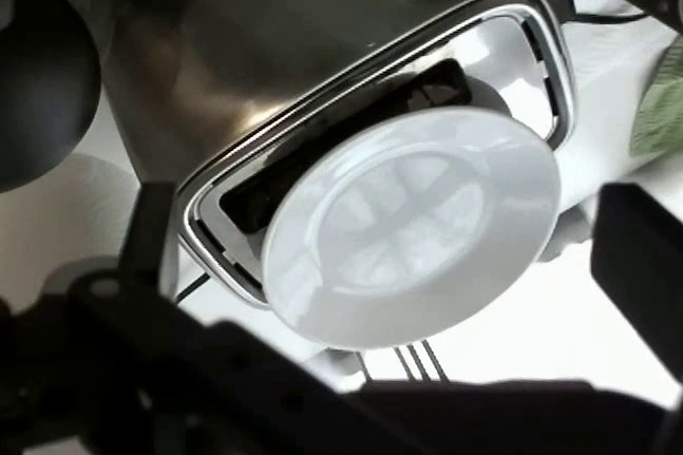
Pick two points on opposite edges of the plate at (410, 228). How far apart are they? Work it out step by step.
Physical size ≈ 17.0 cm
Edge pixels: (270, 308), (550, 148)
Size in pixels = sqrt((550 - 270)^2 + (308 - 148)^2) = 322 px
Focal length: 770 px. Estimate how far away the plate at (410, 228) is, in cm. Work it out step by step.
Depth = focal length * physical size / size in pixels = 770 * 17.0 / 322 = 40.7 cm
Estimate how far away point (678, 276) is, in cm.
12.9
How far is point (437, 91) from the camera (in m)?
0.389
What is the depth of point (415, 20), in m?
0.376
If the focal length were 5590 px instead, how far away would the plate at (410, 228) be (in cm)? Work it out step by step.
Depth = focal length * physical size / size in pixels = 5590 * 17.0 / 322 = 295.1 cm
